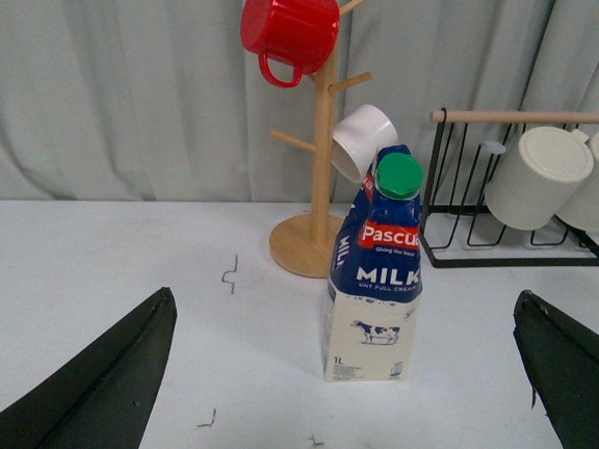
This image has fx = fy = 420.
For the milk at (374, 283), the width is 7 centimeters.
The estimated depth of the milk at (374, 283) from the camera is 30 centimeters.
